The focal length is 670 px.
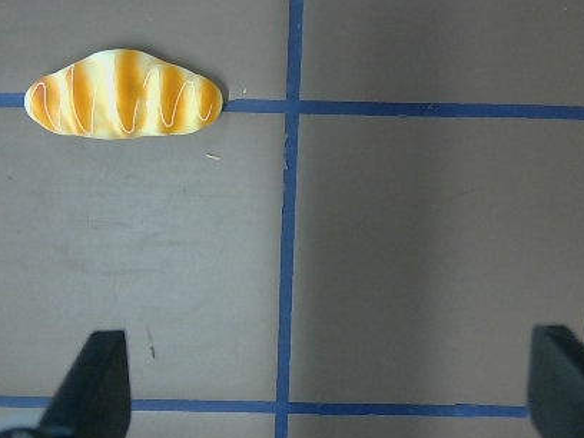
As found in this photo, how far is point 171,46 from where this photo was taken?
1.580 feet

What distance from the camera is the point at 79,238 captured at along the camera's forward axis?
0.516m

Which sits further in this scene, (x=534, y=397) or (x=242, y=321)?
(x=242, y=321)

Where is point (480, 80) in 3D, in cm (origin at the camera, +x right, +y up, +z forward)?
(13.9, 10.2, 49.3)

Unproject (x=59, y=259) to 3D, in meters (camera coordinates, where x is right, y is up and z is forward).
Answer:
(-0.181, -0.032, 0.520)

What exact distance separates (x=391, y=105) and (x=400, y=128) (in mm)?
19

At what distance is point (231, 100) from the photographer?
493 millimetres

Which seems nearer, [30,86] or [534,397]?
[534,397]

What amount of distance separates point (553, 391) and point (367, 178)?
38.0 centimetres

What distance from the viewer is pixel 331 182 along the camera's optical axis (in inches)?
20.06

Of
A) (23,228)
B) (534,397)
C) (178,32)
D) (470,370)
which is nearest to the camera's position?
(534,397)

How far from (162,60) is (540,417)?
0.395 m

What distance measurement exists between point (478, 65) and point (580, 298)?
20.3 centimetres

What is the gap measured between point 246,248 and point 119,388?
1.261ft

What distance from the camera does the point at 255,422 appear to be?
55.8 centimetres

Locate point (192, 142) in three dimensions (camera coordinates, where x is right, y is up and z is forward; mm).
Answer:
(-75, 58, 500)

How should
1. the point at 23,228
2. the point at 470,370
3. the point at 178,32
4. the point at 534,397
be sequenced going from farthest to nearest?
the point at 470,370 > the point at 23,228 > the point at 178,32 > the point at 534,397

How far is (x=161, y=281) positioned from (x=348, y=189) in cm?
16.3

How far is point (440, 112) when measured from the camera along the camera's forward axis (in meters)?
0.498

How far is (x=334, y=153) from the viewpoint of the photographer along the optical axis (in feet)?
1.654

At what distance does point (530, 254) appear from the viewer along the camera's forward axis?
527 mm

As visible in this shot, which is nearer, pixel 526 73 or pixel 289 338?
pixel 526 73

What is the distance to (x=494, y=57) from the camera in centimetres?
48.9
